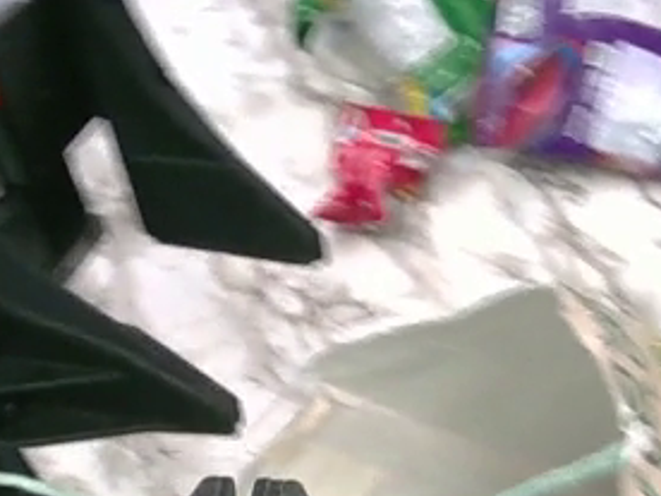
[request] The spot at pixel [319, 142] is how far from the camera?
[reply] approx. 63.8 centimeters
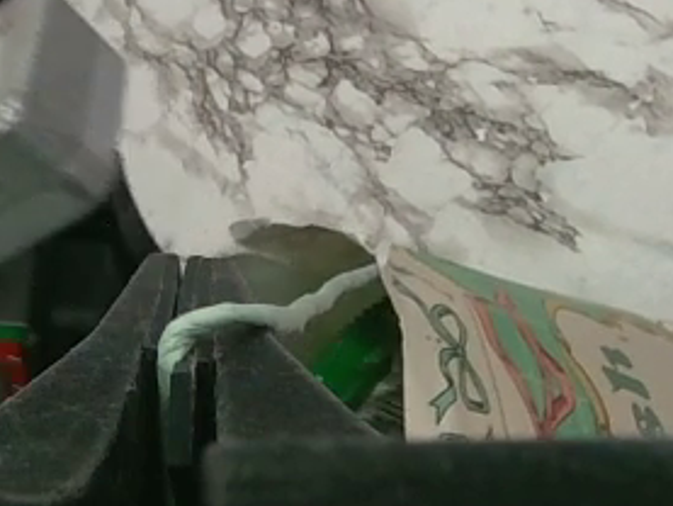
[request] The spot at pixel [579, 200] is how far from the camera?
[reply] approx. 54.1 centimeters
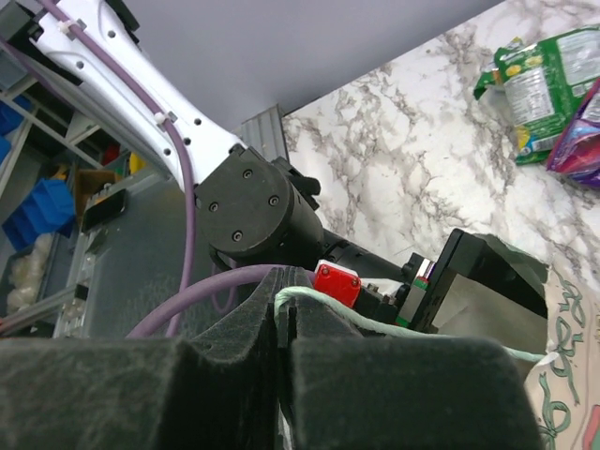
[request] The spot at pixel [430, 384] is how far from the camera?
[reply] approx. 3.2 centimeters
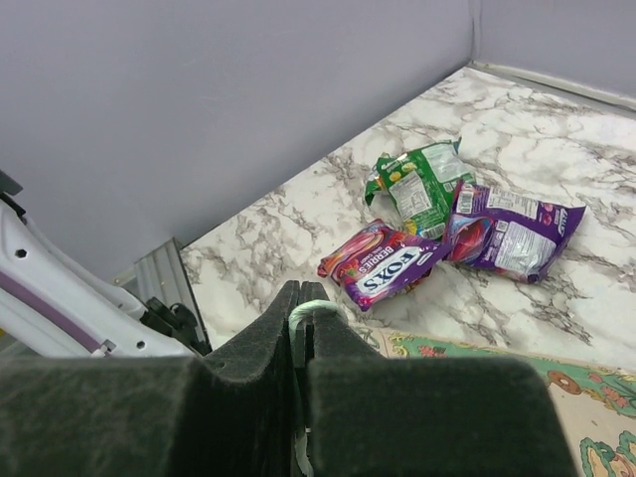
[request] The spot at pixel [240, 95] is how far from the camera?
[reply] approx. 68.1 centimeters
